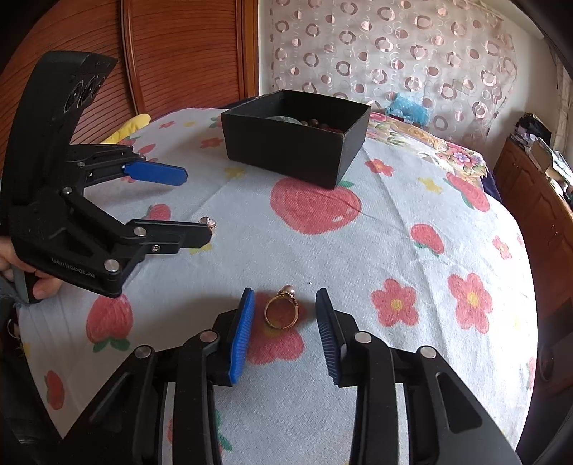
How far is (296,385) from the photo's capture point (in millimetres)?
98

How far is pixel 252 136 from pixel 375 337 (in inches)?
7.66

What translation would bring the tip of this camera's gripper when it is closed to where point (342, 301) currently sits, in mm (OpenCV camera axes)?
(34, 1, 0)

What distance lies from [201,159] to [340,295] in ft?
0.707

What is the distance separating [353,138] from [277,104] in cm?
13.6

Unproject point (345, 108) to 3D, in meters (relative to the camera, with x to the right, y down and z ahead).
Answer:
(0.075, -0.167, 0.234)

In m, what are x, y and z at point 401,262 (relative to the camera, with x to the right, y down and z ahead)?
(0.086, 0.016, 0.147)

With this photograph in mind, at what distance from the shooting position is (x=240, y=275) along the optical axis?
141 mm

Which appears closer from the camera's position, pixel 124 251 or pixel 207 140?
pixel 124 251

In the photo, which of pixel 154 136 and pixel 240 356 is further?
pixel 154 136

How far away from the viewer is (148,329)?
113 millimetres

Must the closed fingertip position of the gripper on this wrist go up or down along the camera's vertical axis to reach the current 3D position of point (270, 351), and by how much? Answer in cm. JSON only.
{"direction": "down", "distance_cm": 2.4}

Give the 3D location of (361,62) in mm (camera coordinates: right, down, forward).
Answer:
(657, -1547, 1349)

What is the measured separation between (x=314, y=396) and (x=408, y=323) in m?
0.073

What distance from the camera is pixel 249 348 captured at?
0.111m

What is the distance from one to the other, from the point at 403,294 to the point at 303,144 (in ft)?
0.464

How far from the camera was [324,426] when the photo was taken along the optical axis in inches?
3.24

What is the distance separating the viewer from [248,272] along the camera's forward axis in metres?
0.142

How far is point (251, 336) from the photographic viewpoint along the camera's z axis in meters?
0.115

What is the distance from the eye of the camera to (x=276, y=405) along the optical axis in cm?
9.1

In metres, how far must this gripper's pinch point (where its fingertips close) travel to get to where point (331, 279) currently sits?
0.033

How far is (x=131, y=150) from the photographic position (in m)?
0.155

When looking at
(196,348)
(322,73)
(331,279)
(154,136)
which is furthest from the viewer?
(322,73)

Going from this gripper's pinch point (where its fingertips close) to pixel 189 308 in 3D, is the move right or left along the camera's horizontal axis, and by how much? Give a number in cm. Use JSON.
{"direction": "left", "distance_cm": 6.1}

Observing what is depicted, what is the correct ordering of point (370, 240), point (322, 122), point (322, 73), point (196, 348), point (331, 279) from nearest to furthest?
point (196, 348)
point (331, 279)
point (370, 240)
point (322, 122)
point (322, 73)

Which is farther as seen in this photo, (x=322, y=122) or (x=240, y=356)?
(x=322, y=122)

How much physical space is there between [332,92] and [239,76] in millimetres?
1043
